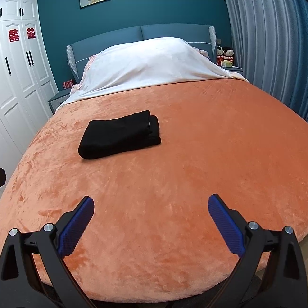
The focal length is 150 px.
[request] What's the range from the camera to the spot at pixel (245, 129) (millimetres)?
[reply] Estimated at 500 mm.
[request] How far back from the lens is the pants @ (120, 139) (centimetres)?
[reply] About 47.4 cm from the camera.
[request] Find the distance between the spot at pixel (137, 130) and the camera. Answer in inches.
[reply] It's 18.9 in away.
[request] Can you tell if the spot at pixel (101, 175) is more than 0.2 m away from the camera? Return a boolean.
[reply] True
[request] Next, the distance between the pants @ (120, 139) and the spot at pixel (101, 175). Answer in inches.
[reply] About 5.4 in.
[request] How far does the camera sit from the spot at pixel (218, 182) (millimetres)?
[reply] It's roughly 348 mm from the lens.
